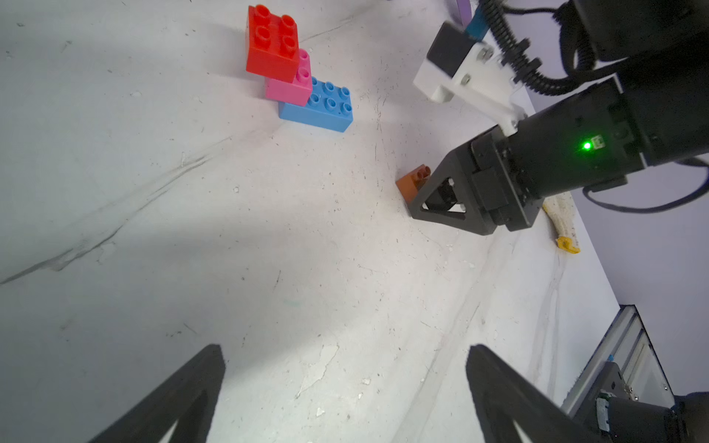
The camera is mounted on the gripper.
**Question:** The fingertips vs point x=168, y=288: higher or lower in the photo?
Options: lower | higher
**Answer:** lower

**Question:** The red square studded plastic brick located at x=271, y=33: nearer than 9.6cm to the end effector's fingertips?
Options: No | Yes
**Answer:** No

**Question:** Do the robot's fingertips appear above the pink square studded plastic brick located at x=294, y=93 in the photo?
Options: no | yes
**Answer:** no

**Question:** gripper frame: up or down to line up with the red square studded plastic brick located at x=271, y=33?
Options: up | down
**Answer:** up

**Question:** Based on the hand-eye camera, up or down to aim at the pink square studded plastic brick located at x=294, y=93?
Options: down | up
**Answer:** up

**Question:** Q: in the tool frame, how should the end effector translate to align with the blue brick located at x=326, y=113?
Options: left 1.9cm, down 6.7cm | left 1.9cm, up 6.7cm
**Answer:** left 1.9cm, up 6.7cm

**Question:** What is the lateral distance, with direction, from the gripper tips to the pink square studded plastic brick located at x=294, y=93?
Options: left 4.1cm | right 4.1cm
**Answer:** left 4.1cm

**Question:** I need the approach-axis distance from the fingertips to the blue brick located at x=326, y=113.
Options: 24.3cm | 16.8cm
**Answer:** 16.8cm

